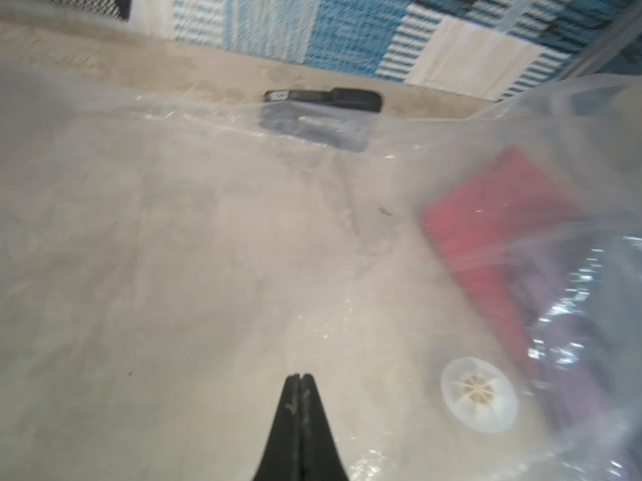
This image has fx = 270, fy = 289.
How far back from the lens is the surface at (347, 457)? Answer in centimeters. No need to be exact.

That's 23 centimeters.

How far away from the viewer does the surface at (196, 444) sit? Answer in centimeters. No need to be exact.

It's roughly 19 centimeters from the lens.

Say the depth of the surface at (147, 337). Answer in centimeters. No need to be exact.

I'd estimate 21 centimeters.

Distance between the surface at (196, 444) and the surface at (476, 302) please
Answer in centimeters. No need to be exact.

Roughly 33 centimeters.

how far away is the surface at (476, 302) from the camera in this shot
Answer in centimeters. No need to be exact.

The depth is 35 centimeters.

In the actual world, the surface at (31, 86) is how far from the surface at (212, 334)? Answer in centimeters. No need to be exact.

They're about 32 centimeters apart.

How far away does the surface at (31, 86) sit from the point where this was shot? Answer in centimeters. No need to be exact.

Estimated at 26 centimeters.

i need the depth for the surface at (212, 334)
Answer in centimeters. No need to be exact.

Depth: 23 centimeters.

